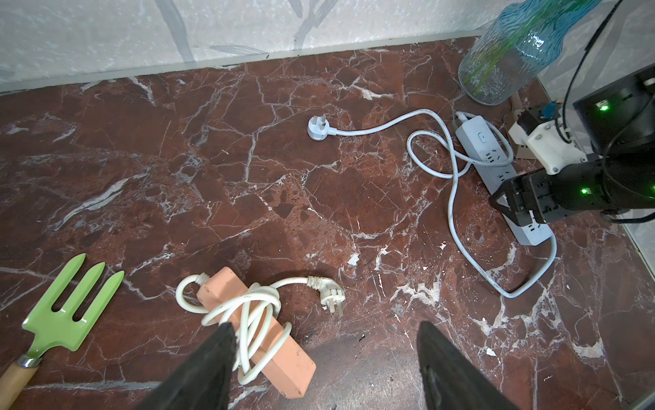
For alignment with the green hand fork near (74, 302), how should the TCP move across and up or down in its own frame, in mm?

left 306 / down 137

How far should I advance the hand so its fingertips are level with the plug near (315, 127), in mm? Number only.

334

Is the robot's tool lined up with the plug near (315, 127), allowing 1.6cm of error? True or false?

False

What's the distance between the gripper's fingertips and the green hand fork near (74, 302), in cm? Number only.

36.2

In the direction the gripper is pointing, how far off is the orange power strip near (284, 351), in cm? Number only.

9.7

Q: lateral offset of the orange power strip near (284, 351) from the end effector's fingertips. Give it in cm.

left 4.7

